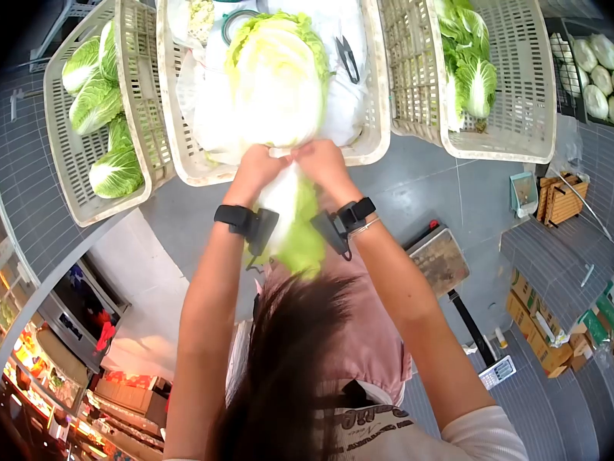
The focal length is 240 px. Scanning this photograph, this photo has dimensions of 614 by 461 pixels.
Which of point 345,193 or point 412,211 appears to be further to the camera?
point 412,211

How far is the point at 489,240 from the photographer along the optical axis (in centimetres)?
134.9

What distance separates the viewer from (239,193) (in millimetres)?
303

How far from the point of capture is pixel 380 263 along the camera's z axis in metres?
0.303

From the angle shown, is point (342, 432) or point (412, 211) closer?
point (342, 432)

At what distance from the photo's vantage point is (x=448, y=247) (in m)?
1.181

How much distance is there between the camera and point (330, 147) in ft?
1.139

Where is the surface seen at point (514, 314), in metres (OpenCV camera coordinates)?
(2.267, 0.909, 1.708)

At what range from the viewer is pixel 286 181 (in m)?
0.388

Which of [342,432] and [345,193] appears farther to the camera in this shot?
[345,193]

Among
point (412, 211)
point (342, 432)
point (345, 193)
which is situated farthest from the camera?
point (412, 211)

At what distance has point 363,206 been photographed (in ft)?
1.011

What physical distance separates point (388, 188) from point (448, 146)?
843 millimetres

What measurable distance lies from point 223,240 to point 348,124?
321 millimetres

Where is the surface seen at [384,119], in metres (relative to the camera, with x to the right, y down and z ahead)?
(0.137, -0.198, 0.372)

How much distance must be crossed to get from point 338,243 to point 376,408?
243mm

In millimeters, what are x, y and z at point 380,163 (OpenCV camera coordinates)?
(380, -345, 1147)

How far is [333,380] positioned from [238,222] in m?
0.303

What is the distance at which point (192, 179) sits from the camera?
43.4cm

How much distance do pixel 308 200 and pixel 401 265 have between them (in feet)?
0.587

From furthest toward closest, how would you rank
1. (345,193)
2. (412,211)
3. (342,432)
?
(412,211) → (345,193) → (342,432)

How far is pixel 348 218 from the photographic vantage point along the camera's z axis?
31.4 cm

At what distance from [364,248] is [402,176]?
1.007 m
